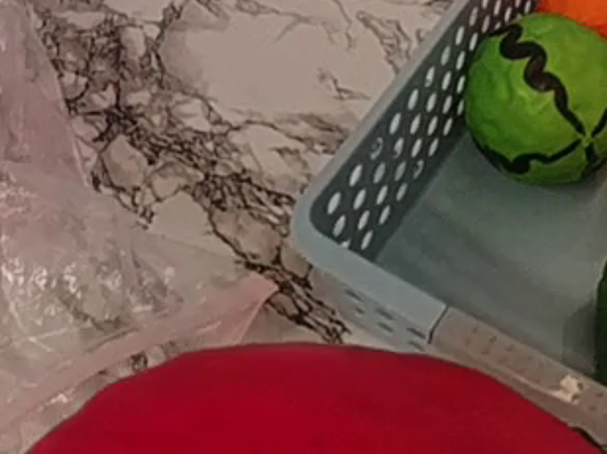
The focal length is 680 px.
<question>Report the depth value at the point at (289, 307). (in centimetres) Return JSON.</question>
<answer>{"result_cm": 31}</answer>
<question>Report the depth value at the point at (85, 250). (in centimetres) Return JSON.</question>
<answer>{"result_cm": 34}</answer>
<question>Report the depth value at the point at (69, 228). (in centimetres) Return JSON.</question>
<answer>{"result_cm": 35}</answer>
